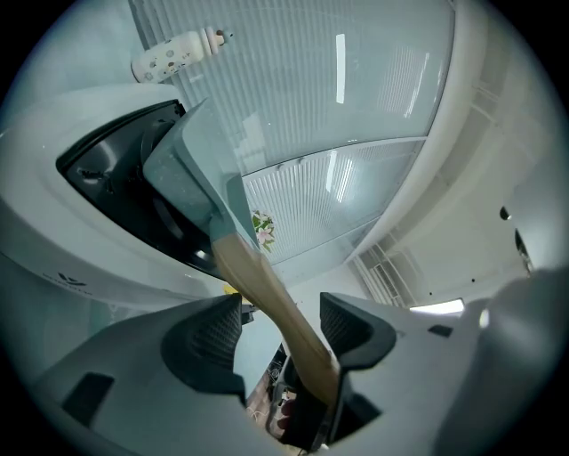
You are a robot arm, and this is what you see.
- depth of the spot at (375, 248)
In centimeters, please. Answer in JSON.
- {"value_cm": 310.6}
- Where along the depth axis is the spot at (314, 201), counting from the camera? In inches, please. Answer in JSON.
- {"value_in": 33.2}
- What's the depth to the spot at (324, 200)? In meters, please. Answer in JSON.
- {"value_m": 0.875}
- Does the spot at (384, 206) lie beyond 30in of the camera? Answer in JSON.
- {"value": true}
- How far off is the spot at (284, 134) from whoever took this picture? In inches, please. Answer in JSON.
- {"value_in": 17.5}
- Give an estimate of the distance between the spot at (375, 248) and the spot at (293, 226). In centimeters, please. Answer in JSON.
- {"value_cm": 319.5}
